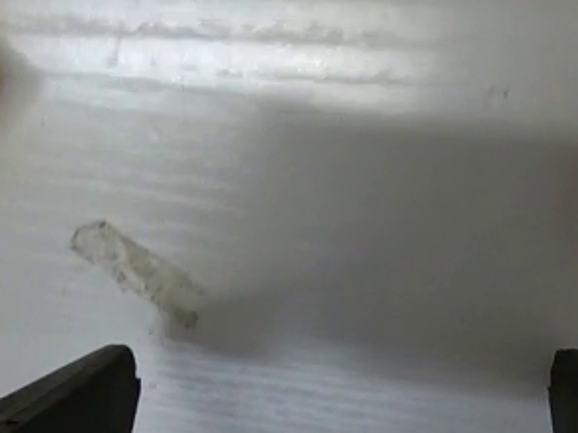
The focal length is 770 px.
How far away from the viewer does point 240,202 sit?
15.1 cm

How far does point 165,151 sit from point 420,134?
49mm

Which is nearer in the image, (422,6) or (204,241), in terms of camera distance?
(422,6)

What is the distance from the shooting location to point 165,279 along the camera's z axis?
0.522 feet

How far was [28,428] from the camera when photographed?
0.106m

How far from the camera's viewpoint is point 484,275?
0.143m

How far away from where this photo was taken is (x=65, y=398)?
0.388 feet

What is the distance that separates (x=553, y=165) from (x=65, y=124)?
0.305 ft

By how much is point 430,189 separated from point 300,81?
31 mm

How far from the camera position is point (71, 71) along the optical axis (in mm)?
152

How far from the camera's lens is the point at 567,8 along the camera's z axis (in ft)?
0.420

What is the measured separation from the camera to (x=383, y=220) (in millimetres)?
145

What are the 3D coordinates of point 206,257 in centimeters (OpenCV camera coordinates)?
(-1.6, 0.8, 15.6)

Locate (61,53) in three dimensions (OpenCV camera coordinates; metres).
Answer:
(-0.042, -0.030, 0.152)

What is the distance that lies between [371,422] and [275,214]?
0.156 feet

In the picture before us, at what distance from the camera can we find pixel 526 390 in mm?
147

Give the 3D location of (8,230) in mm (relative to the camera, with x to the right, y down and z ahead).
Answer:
(-57, 3, 165)

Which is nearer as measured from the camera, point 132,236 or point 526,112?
point 526,112

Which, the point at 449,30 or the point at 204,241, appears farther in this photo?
the point at 204,241
